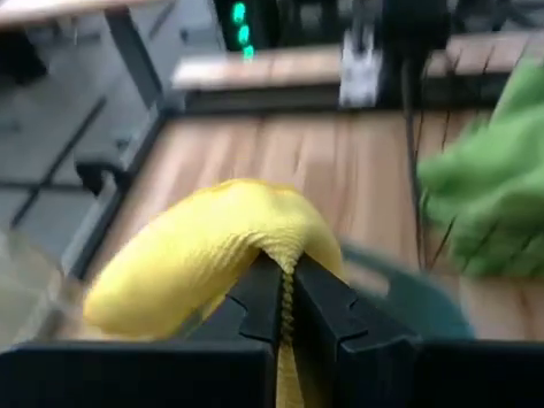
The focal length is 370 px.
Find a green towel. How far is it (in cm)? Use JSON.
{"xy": [518, 183], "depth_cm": 29.5}
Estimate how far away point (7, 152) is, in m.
2.46
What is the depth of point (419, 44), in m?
0.43
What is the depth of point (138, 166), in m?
0.56
